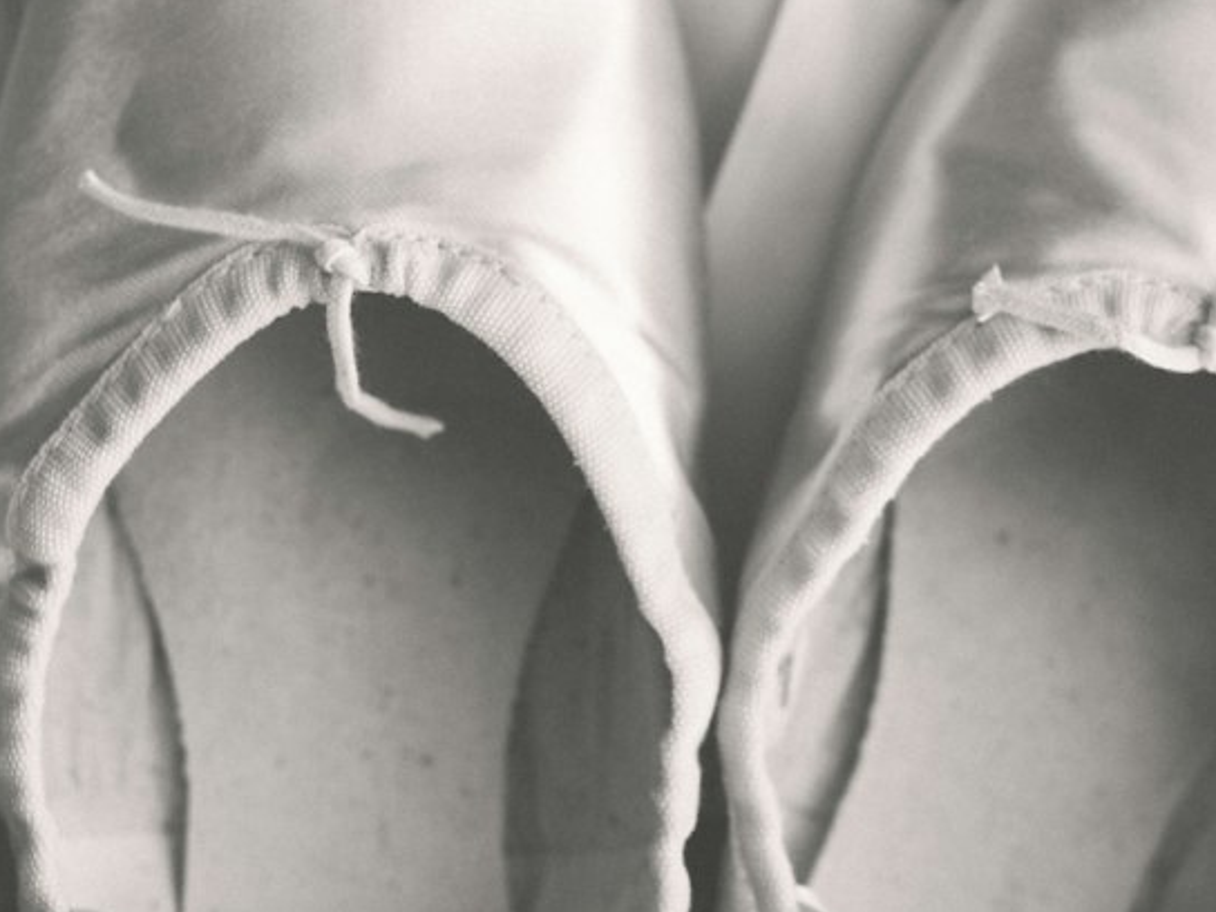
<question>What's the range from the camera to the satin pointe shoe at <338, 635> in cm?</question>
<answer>around 52.5 cm</answer>
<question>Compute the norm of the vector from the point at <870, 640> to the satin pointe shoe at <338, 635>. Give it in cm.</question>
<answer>around 6.0 cm</answer>
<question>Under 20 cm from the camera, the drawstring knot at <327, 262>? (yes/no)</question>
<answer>no</answer>
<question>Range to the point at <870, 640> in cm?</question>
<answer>around 53.4 cm</answer>
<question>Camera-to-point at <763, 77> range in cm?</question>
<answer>around 54.0 cm</answer>
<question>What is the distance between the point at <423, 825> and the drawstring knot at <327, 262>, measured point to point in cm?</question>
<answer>around 7.8 cm</answer>
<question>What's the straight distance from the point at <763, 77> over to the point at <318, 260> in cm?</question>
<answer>around 8.2 cm</answer>
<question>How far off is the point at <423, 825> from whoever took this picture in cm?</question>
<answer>around 52.6 cm</answer>
